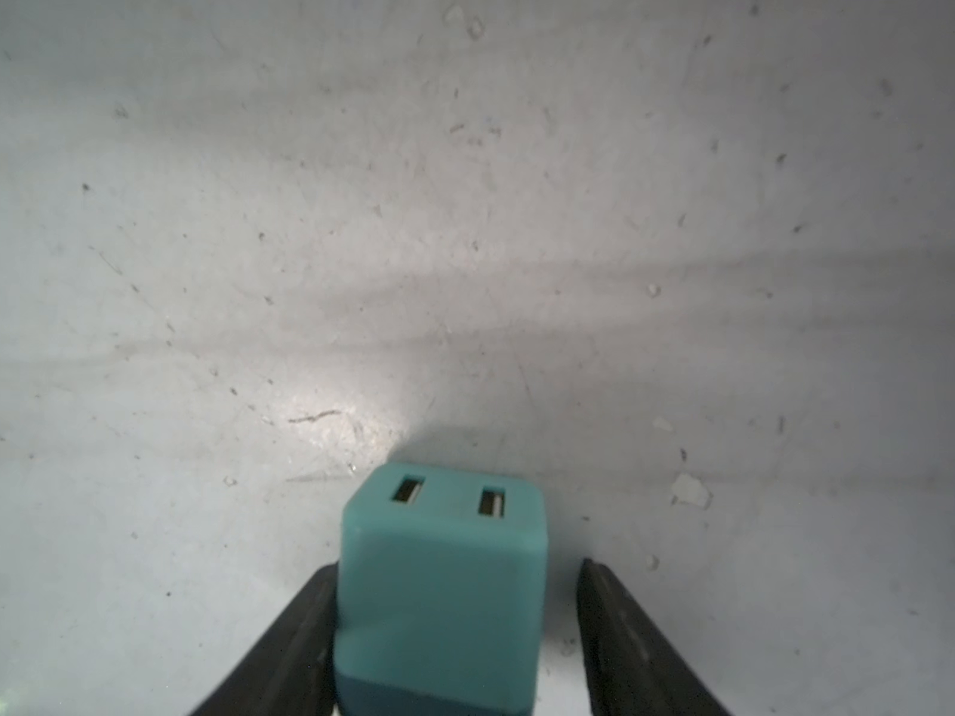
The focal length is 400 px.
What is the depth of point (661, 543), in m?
0.092
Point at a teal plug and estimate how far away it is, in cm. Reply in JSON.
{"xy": [440, 595], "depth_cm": 7.1}
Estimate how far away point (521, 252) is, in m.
0.085
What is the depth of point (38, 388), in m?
0.110
